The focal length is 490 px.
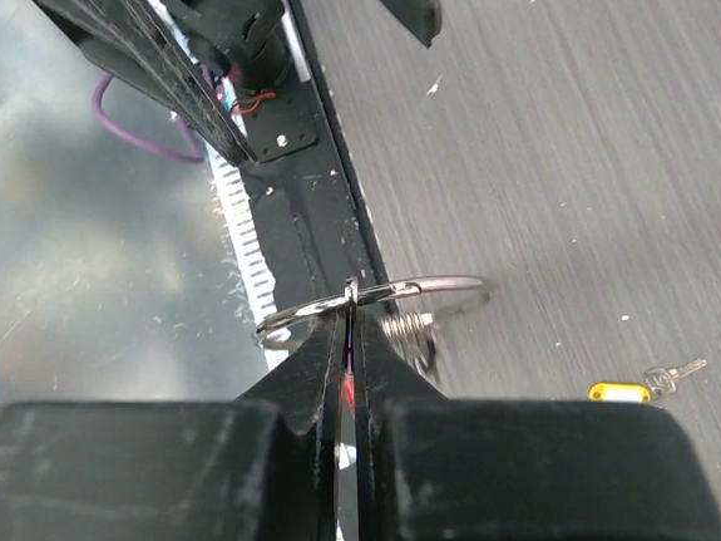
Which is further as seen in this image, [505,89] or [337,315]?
[505,89]

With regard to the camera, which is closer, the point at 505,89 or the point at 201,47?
the point at 201,47

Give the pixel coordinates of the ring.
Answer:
[450, 288]

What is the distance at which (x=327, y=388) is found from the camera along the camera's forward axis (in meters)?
0.087

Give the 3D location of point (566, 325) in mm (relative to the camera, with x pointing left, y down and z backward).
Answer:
(-184, 49, -441)

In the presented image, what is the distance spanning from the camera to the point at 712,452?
41.3 cm

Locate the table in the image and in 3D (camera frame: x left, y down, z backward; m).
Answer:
[557,148], at (-0.184, -0.114, -0.455)

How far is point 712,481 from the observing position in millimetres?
411

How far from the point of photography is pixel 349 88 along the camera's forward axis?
49.4cm

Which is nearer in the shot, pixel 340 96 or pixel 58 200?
pixel 340 96

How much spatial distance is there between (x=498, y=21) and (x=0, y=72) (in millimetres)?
571

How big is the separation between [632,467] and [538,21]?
528 mm

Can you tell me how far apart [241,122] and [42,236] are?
0.259 m

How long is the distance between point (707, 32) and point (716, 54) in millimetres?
23

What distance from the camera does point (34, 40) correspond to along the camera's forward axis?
1.856ft

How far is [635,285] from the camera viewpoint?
43.4 cm

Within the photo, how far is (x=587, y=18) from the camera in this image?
1.514 ft

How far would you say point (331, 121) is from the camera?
50.1 cm

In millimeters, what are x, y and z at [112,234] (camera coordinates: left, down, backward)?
(267, -39, -522)
